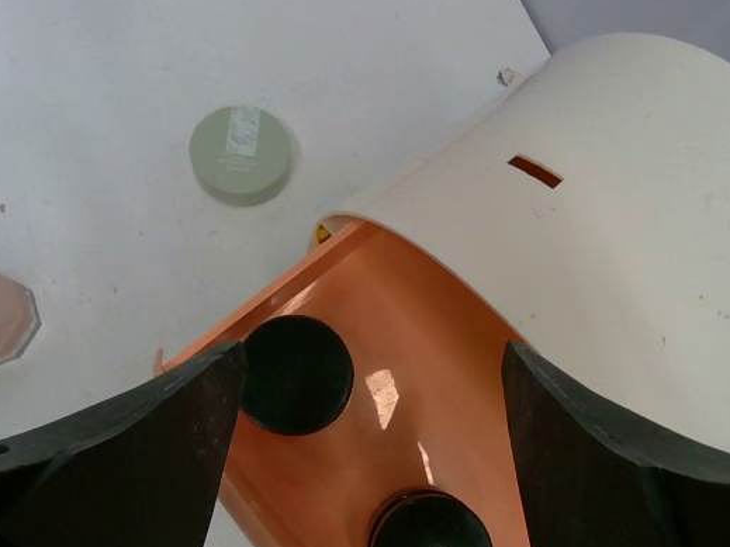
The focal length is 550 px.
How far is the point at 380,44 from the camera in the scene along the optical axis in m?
0.509

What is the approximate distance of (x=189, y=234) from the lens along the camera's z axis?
0.435 metres

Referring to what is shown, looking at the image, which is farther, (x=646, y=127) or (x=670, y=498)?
(x=646, y=127)

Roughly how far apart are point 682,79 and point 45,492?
261mm

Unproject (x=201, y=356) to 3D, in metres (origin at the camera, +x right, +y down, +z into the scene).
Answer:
(-0.039, 0.020, 0.134)

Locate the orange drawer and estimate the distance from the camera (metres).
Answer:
(424,324), 0.248 metres

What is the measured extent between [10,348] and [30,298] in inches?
1.43

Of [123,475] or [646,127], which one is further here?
[646,127]

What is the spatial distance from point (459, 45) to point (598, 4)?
12.4 centimetres

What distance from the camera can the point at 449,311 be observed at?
250mm

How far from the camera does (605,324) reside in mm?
178

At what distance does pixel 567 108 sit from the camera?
0.229 metres

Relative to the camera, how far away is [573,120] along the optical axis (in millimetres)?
223

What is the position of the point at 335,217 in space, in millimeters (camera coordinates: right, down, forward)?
(-13, -25, 254)

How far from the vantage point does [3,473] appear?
0.209 ft

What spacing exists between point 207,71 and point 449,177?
1.107 feet

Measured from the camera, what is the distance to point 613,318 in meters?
0.179

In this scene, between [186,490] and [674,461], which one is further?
[186,490]
